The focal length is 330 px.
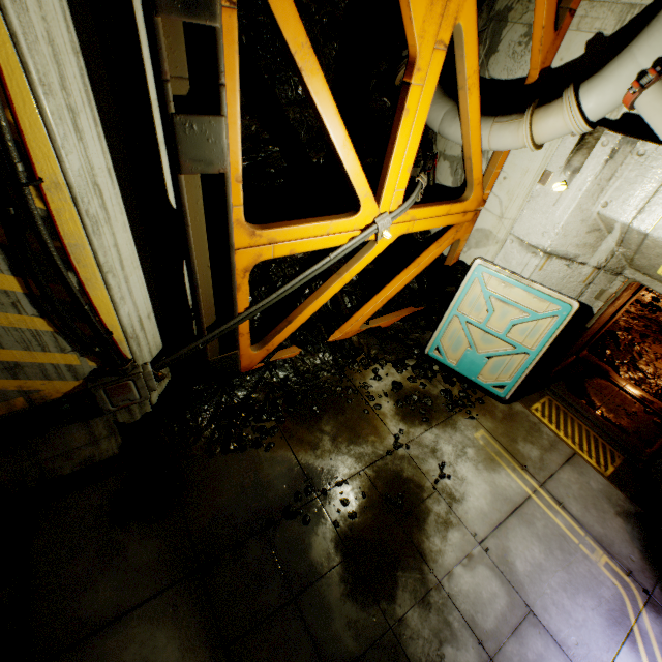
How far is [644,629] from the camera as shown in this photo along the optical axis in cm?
380

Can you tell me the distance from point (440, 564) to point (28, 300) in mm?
5165

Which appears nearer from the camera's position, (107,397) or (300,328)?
(107,397)

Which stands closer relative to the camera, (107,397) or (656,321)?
(107,397)

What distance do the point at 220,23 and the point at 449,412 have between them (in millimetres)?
5627

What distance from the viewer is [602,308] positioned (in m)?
5.23

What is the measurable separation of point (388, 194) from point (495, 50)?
3.13m

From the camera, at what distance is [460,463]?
497 cm

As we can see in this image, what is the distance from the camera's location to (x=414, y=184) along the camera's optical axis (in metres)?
7.17

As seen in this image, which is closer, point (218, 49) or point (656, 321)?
point (218, 49)

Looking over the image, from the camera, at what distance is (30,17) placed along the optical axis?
6.73 feet

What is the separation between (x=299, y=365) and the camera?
5.81 m

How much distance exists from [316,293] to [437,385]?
2.81m

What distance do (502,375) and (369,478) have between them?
2.95m

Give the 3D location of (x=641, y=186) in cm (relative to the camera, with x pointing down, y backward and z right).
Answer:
(-174, -400, 375)

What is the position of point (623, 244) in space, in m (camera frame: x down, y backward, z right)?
(-1.17, -4.50, 3.97)

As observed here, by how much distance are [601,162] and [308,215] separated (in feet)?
14.0

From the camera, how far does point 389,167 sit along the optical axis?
4.27 metres

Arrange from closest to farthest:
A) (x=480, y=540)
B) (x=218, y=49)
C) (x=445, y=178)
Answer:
(x=218, y=49)
(x=480, y=540)
(x=445, y=178)

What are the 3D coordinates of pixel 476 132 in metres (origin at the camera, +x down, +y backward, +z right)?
(-2.81, -4.70, 2.06)

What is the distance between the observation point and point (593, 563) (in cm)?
424

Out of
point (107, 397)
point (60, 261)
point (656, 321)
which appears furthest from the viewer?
point (656, 321)

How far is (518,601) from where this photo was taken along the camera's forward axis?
3.82 metres
